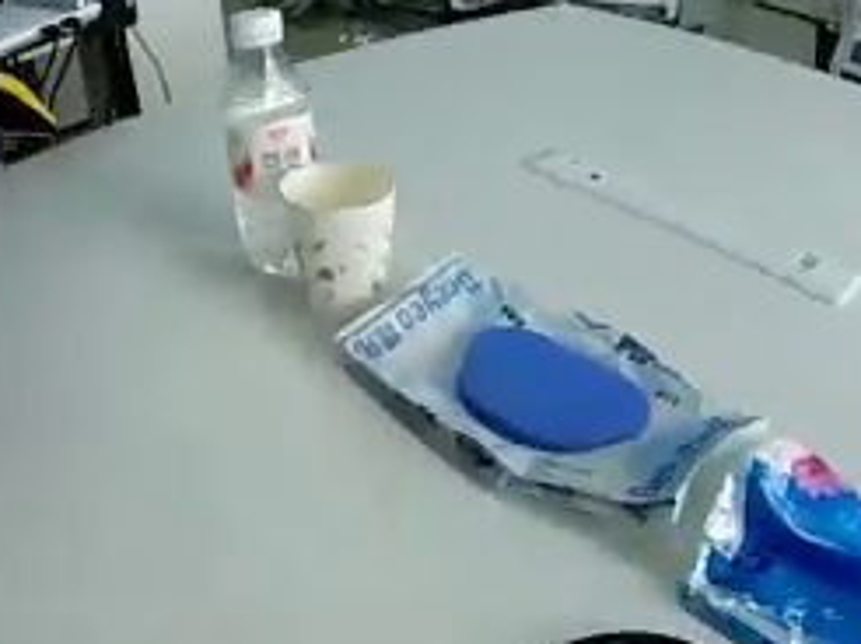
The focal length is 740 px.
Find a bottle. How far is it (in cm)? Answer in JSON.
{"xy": [267, 106], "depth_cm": 42.7}
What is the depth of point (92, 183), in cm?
65.6
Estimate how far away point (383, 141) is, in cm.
68.6
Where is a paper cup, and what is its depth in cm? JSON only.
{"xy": [351, 250], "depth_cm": 42.1}
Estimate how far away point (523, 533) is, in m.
0.325
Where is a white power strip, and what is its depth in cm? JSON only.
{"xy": [803, 267], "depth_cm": 49.5}
